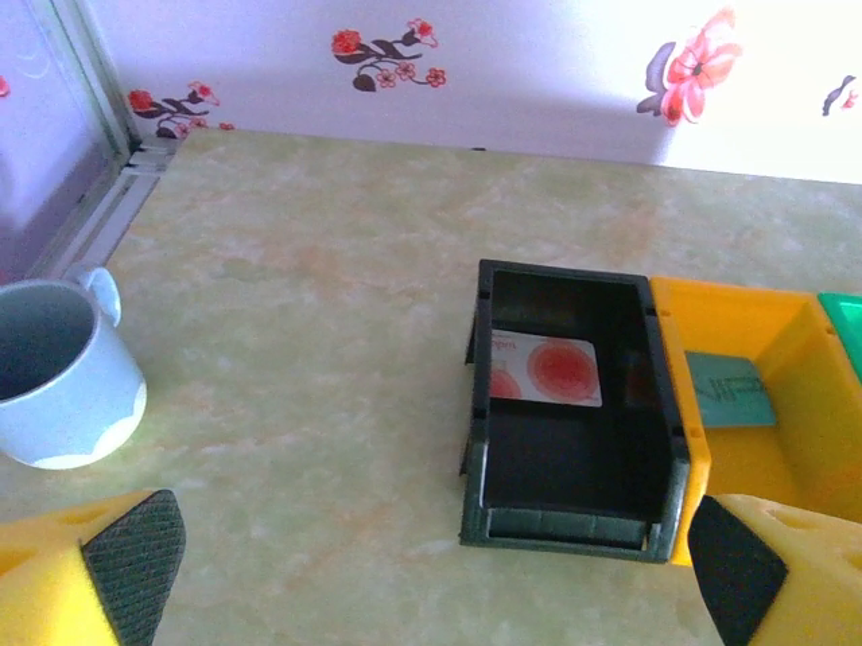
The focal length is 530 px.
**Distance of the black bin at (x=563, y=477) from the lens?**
Roughly 0.351 meters.

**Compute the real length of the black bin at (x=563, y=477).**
Roughly 0.183 meters.

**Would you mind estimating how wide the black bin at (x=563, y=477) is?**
Roughly 0.119 meters.

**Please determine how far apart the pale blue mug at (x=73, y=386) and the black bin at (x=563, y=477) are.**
Roughly 0.299 meters.

